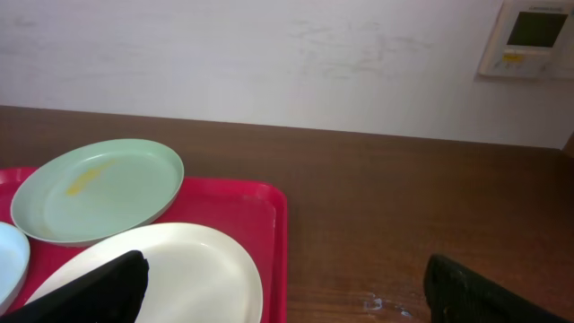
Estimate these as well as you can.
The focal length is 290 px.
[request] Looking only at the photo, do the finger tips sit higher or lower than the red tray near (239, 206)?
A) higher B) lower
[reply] B) lower
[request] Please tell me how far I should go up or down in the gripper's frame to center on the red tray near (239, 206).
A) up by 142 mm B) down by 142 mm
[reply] B) down by 142 mm
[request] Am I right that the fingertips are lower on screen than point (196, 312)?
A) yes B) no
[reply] B) no
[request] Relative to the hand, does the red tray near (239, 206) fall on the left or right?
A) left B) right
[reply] A) left
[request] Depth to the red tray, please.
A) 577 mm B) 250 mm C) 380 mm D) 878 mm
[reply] C) 380 mm
